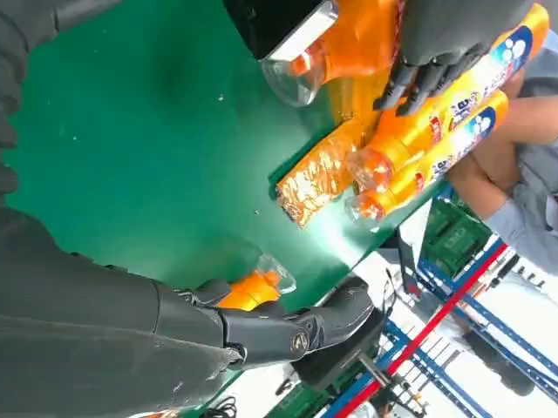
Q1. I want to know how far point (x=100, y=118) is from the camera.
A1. 25.9 cm

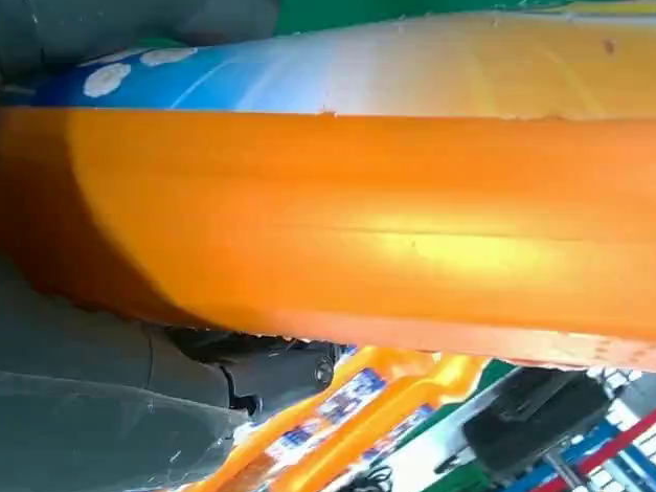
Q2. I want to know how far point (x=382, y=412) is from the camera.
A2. 43.2 cm

